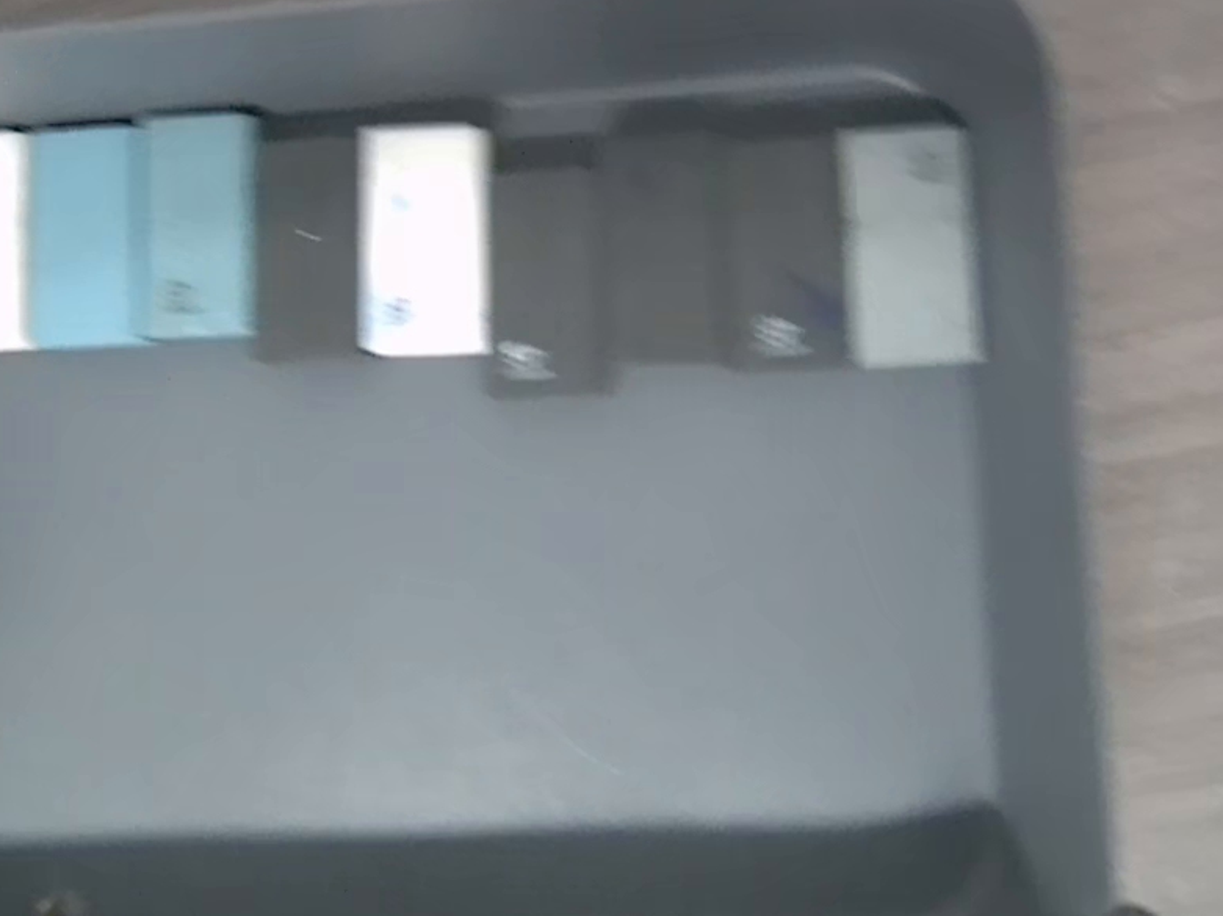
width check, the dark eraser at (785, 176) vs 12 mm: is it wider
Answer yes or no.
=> yes
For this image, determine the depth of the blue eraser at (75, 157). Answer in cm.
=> around 22.9 cm
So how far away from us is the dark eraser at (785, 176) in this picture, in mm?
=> around 217 mm
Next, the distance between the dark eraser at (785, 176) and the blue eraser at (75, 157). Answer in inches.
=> around 6.0 in
